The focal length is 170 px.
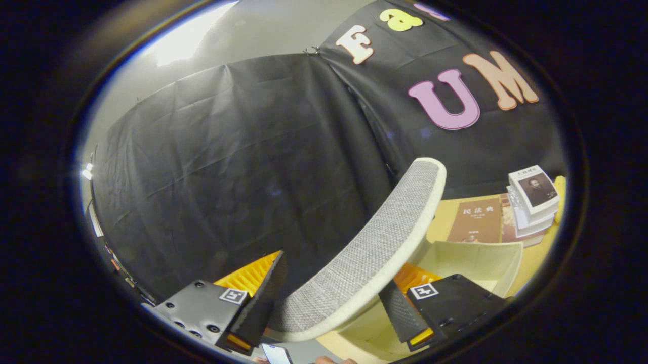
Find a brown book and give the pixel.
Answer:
[476,220]

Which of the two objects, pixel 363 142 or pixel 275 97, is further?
pixel 363 142

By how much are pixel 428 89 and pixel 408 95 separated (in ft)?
0.43

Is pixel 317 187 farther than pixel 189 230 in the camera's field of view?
Yes

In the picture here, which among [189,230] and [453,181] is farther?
[453,181]

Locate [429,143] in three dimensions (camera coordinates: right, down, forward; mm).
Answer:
(541, -276, 745)

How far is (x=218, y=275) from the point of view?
18.46 inches

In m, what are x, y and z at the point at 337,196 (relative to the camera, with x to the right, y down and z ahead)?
(0.046, 0.043, 0.787)

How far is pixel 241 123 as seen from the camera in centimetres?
63.0

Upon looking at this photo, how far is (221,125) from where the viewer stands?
0.59 m

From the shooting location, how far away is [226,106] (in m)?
0.60

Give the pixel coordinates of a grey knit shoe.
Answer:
[374, 242]

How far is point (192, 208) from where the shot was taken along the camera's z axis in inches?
19.24

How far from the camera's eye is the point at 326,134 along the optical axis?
81.3 centimetres

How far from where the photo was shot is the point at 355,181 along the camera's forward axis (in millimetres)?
888

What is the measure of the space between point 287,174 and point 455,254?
2.181ft

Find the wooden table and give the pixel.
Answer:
(536, 255)

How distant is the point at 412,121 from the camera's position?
763 mm

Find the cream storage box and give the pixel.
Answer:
(481, 258)

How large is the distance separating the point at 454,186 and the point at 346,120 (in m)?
0.76

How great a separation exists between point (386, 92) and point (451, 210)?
32.19 inches
